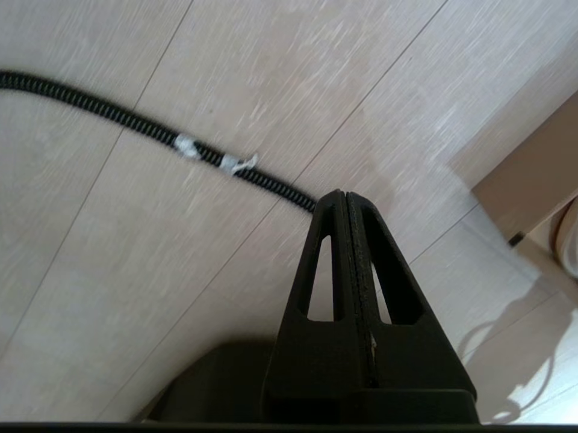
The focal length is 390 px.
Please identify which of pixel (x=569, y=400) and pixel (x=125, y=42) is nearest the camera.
pixel (x=125, y=42)
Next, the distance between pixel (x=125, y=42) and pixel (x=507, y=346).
around 0.662 m
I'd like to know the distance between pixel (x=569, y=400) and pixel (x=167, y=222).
around 0.692 m
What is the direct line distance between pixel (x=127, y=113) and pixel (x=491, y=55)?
around 0.415 m
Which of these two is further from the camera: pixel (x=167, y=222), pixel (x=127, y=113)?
pixel (x=167, y=222)
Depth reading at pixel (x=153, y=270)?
around 0.589 m
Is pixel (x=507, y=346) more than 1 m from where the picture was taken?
no
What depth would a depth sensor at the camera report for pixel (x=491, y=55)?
around 0.408 m
